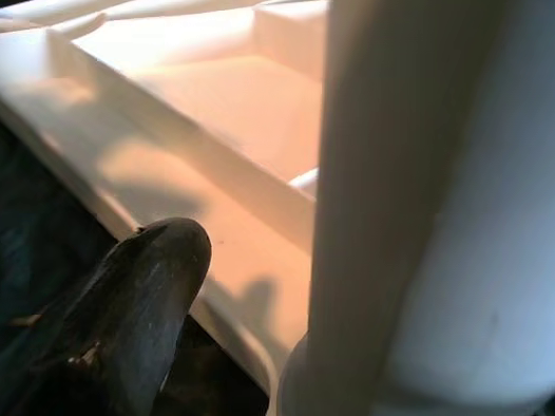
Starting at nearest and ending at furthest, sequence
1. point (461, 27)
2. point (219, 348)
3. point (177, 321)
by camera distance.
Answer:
point (461, 27) → point (177, 321) → point (219, 348)

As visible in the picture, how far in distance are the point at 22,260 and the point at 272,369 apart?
0.12m

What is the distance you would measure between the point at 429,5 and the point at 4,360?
0.15 meters

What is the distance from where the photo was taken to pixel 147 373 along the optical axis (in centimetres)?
7.1

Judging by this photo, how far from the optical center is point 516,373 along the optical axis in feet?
0.20

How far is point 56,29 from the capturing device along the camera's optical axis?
0.25 metres

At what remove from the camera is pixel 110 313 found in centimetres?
6.4

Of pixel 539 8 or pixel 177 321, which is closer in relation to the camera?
pixel 539 8

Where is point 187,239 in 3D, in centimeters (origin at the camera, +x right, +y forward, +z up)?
(-1.8, 8.9, -0.6)

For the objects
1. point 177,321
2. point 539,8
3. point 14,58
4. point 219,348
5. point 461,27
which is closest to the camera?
point 539,8

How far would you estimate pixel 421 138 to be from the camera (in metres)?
0.07

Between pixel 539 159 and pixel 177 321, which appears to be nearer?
pixel 539 159

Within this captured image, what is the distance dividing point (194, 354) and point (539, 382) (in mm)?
103

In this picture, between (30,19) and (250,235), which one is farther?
(30,19)

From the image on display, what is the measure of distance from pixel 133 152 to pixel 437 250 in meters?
0.17

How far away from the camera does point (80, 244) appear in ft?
0.60

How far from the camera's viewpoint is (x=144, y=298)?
70mm

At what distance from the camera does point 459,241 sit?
0.06 m

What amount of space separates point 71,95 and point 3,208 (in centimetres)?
7.3

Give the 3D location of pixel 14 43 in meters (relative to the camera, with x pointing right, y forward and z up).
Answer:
(-0.146, 0.240, 0.091)

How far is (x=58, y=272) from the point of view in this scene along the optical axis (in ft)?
0.56

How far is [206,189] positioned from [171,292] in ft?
0.35

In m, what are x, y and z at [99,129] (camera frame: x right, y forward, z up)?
(-0.087, 0.213, 0.039)
